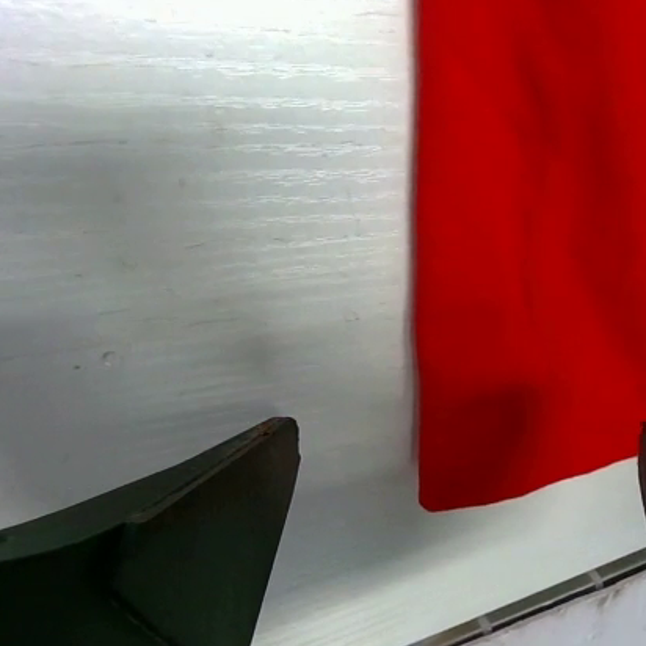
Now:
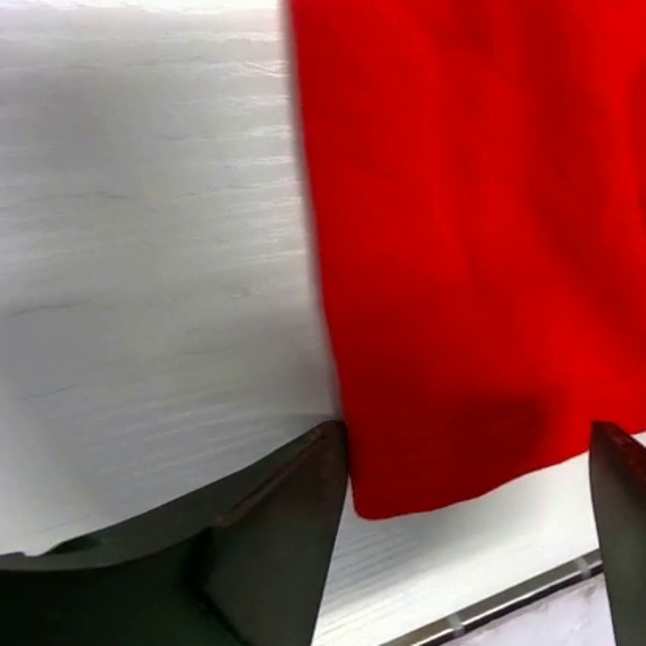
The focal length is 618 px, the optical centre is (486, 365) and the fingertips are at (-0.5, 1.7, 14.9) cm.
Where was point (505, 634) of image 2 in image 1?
[528, 635]
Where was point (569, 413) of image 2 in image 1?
[595, 428]
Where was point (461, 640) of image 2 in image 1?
[490, 637]
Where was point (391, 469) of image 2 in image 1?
[453, 465]
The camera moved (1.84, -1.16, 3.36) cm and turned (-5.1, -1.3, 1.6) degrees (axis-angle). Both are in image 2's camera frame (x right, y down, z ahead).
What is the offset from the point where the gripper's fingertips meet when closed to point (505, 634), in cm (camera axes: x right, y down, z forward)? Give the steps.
Match in image 1: (528, 635)
Lens distortion: small
Without the rotation = (528, 635) rotated by (5.1, 1.3, -1.6) degrees = (547, 571)
Disparity in y = 571 - 634 = -63 px
Pixels from centre = 571 - 365 = 206 px
Depth = (focal length × move down - pixels from centre × move ahead) / disparity = (618 × (-1.16) - 206 × 3.36) / (-63) = (-716.88 - 692.16) / (-63) = -1409.04 / (-63) = 22.4 cm
Right of the camera = (x - centre x) × depth / focal length = (505 - 486) × 22.4 / 618 = 0.7 cm
Down from the camera = (y - centre y) × depth / focal length = (634 - 365) × 22.4 / 618 = 9.8 cm
Offset = (right, down, depth) - fingertips = (0.7, 9.8, 22.4) - (-0.5, 1.7, 14.9) = (1.2, 8.1, 7.5) cm
Would the fingertips close on that exact spot? no
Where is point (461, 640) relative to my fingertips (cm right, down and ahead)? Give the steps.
Match in image 1: (490, 637)
Lens distortion: small
Without the rotation = (490, 637) rotated by (5.1, 1.3, -1.6) degrees = (510, 573)
Disparity in y = 573 - 640 = -67 px
Pixels from centre = 573 - 365 = 208 px
Depth = (focal length × move down - pixels from centre × move ahead) / disparity = (618 × (-1.16) - 208 × 3.36) / (-67) = (-716.88 - 698.88) / (-67) = -1415.76 / (-67) = 21.1 cm
Right of the camera = (x - centre x) × depth / focal length = (461 - 486) × 21.1 / 618 = -0.9 cm
Down from the camera = (y - centre y) × depth / focal length = (640 - 365) × 21.1 / 618 = 9.4 cm
Offset = (right, down, depth) - fingertips = (-0.9, 9.4, 21.1) - (-0.5, 1.7, 14.9) = (-0.4, 7.7, 6.2) cm
Would the fingertips close on that exact spot? no
